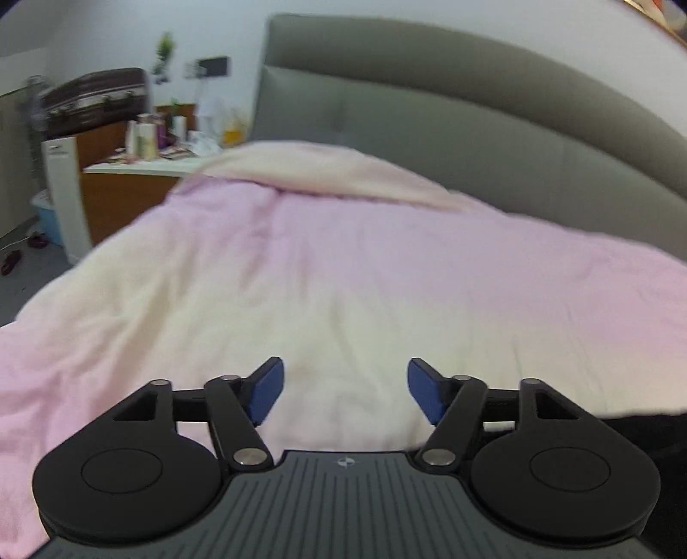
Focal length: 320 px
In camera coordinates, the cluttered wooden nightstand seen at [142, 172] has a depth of 0.874 m.
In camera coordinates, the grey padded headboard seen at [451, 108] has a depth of 0.755 m.
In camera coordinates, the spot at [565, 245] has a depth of 0.533 m.
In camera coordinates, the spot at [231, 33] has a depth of 0.941 m.
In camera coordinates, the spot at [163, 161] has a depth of 0.941 m.
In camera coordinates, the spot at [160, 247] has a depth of 0.396 m.
